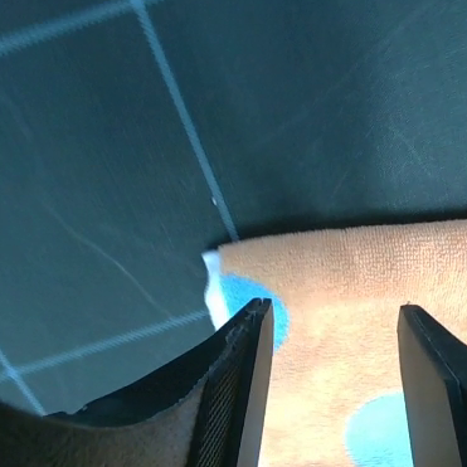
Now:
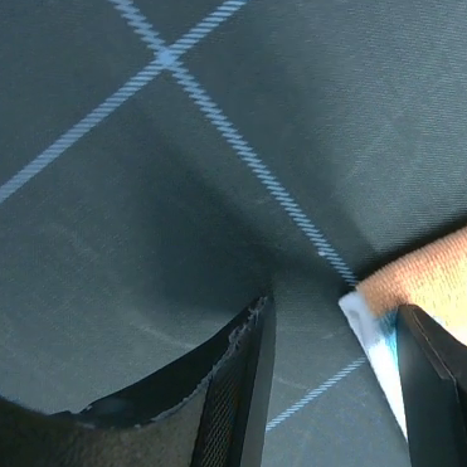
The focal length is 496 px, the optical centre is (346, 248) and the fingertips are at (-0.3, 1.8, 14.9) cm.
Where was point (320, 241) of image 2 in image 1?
[215, 190]
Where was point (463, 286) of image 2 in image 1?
[304, 275]
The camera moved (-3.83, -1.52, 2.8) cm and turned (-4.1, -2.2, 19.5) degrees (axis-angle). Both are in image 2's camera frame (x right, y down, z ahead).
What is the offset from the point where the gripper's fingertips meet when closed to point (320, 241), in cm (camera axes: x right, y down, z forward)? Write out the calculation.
Same point in image 1: (215, 190)
Lens distortion: small
Corrected for the turn = (215, 190) rotated by (4.1, 2.2, -19.5) degrees = (216, 199)
Shift in x = 216 − 320 = -104 px
Pixels from centre = 216 − 346 = -130 px
Depth = (focal length × move right − pixels from centre × move ahead) / shift = (496 × (-3.83) − (-130) × 2.8) / (-104) = (-1899.68 − (-364)) / (-104) = -1535.68 / (-104) = 14.8 cm
Right of the camera = (x − centre x) × depth / focal length = (320 − 346) × 14.8 / 496 = -0.8 cm
Down from the camera = (y − centre y) × depth / focal length = (241 − 248) × 14.8 / 496 = -0.2 cm
Offset = (right, down, depth) − fingertips = (-0.8, -0.2, 14.8) − (-0.3, 1.8, 14.9) = (-0.5, -2.0, -0.1) cm
Would closing now pinch that exact spot? maybe
